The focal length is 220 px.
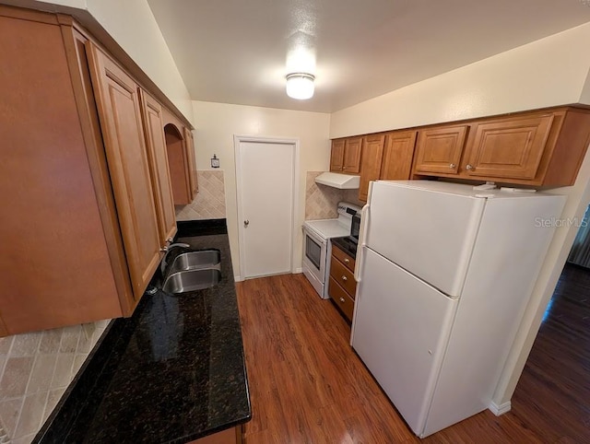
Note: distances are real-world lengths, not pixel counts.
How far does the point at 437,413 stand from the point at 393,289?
81 centimetres

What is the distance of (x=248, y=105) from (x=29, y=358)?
2.73 m

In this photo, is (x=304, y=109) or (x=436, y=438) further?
(x=304, y=109)

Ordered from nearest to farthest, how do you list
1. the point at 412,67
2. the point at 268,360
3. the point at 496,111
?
the point at 496,111, the point at 412,67, the point at 268,360

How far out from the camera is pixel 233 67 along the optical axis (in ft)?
5.37

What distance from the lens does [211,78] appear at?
186 cm

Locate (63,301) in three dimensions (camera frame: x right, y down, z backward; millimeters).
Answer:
(-661, 227, -629)

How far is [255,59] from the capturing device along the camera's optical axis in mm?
1486

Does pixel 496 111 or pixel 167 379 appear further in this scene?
pixel 496 111

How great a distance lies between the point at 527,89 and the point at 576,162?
47cm

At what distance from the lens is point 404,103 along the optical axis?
1.89m

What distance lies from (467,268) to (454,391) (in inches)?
36.4

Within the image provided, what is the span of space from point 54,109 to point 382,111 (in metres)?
2.29

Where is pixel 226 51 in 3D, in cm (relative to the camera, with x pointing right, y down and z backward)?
(-43, -108, -139)

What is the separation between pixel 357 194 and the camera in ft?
10.2

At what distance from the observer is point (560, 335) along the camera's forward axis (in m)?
2.35

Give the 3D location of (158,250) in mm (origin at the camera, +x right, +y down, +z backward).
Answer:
(-691, 142, -1113)

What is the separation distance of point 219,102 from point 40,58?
2.35 meters

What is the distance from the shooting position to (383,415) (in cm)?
160

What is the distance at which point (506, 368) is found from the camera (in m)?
1.57

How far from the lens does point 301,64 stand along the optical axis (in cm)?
153

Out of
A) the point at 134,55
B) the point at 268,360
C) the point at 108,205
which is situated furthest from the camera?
the point at 268,360

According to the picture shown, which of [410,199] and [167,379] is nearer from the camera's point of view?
[167,379]
